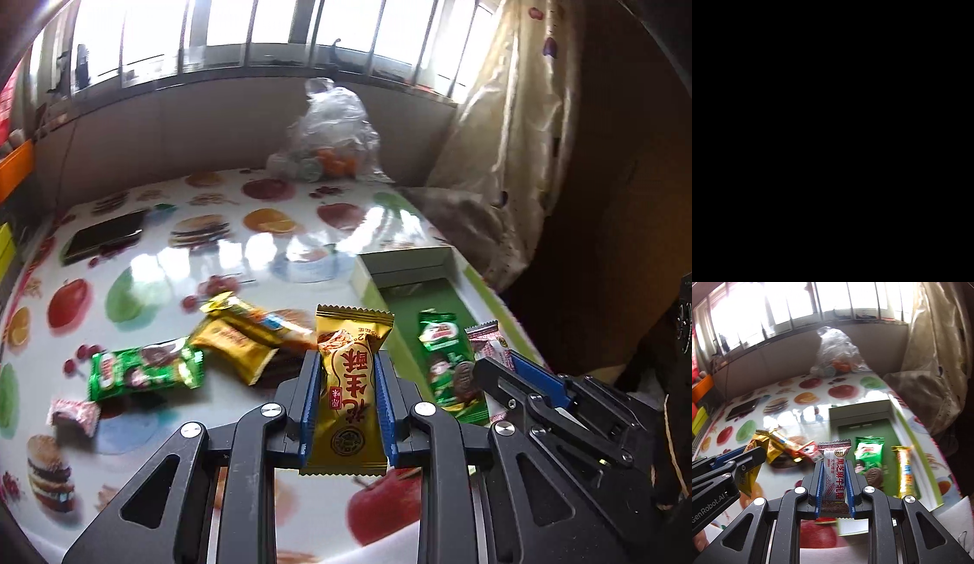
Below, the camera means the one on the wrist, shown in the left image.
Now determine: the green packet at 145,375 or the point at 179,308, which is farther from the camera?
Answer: the point at 179,308
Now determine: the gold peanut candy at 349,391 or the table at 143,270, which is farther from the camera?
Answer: the table
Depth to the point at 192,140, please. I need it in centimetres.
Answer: around 42 centimetres
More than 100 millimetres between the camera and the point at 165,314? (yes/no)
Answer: yes
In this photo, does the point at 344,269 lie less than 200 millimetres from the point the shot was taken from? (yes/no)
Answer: no
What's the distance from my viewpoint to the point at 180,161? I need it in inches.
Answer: around 17 inches
